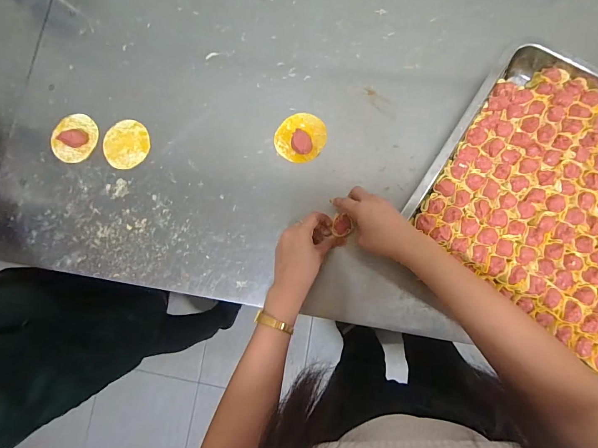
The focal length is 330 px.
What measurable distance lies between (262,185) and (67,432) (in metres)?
1.430

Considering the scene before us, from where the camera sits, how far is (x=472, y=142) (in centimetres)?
46.8

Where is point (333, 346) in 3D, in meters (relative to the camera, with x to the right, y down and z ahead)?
(0.132, 0.451, 1.241)

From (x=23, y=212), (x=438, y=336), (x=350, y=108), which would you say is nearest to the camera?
(x=438, y=336)

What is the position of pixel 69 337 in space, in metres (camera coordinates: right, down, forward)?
(-0.395, 0.195, 0.618)

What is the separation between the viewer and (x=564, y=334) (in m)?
0.422

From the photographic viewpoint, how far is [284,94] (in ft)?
1.832

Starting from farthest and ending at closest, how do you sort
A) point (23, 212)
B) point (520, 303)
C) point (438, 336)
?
point (23, 212) > point (438, 336) > point (520, 303)

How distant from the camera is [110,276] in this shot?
563 millimetres

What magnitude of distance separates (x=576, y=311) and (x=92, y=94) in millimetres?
837

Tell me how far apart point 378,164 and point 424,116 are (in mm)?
110

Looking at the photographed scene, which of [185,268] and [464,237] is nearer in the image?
[464,237]

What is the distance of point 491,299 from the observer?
1.071 ft

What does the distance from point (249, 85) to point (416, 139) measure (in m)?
0.296

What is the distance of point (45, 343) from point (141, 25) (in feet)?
1.883

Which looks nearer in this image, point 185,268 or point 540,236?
point 540,236

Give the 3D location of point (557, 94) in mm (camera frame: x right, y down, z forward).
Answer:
(380, -190, 454)

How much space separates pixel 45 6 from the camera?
2.138 feet

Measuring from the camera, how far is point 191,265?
0.548m

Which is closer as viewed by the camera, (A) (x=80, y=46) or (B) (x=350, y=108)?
(B) (x=350, y=108)

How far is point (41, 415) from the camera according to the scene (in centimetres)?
59.4

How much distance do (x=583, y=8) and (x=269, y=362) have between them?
0.724 metres

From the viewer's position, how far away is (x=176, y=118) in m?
0.587
